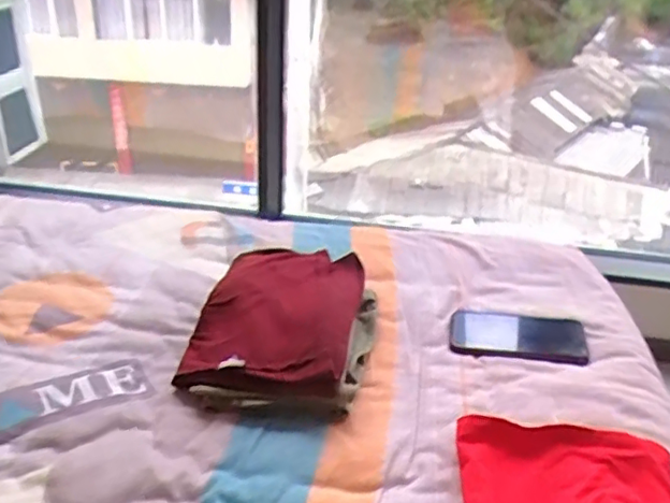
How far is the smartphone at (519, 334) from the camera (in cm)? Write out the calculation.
Edge pixels: (449, 331), (587, 343)
Real size across the view ≈ 17.1 cm
Size in the image = √((587 - 449)² + (343 - 331)²) = 139 px
Focal length ≈ 640 px
Depth = focal length × real size / size in the image = 640 × 17.1 / 139 = 78.7 cm
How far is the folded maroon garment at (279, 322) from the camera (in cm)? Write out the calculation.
Edge pixels: (173, 385), (357, 257)
Real size across the view ≈ 27.1 cm
Size in the image = √((357 - 173)² + (385 - 257)²) = 224 px
Depth = focal length × real size / size in the image = 640 × 27.1 / 224 = 77.4 cm
